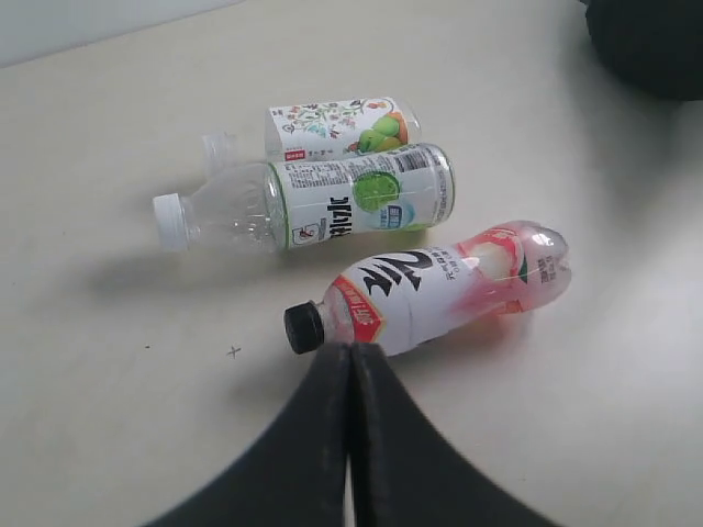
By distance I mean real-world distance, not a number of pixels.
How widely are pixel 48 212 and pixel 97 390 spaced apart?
6.35 inches

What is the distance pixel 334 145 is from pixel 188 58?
9.58 inches

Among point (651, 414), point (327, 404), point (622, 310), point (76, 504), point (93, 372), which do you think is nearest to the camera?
point (327, 404)

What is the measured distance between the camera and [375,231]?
425mm

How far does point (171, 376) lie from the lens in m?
0.35

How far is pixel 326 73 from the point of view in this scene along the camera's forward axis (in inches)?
23.51

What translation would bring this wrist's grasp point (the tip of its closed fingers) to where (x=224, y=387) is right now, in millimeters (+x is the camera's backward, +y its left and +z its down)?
(-232, 83, 64)

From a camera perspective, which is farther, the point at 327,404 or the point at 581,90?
the point at 581,90

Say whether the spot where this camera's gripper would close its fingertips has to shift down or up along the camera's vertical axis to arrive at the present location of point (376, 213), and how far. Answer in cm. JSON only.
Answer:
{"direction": "up", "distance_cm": 5.1}

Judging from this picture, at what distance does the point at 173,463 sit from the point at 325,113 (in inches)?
11.06

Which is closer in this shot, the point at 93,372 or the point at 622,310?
the point at 93,372

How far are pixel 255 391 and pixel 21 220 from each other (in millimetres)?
228

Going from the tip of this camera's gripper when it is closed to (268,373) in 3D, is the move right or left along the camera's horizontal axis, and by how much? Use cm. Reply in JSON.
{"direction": "left", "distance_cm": 5.6}

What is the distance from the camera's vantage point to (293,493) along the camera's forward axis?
64mm

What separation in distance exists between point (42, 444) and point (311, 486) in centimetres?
31.6

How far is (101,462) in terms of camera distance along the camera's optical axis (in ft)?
1.03

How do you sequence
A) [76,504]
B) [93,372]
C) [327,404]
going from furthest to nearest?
[93,372] > [76,504] > [327,404]

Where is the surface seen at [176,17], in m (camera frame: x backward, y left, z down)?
(-0.620, 0.197, -0.253)

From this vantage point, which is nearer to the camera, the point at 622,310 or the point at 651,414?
the point at 651,414

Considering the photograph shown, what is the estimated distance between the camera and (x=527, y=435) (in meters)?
0.36

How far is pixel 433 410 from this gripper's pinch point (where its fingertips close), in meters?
0.26

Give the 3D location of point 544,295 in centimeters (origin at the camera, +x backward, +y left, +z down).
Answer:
(-38.3, -13.7, 4.0)

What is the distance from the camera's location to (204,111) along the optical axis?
0.53 m

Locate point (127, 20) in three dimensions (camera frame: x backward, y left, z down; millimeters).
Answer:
(-584, 237, -234)

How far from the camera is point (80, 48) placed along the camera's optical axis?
0.56 m

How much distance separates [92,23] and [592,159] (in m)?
0.53

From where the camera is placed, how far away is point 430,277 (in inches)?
13.73
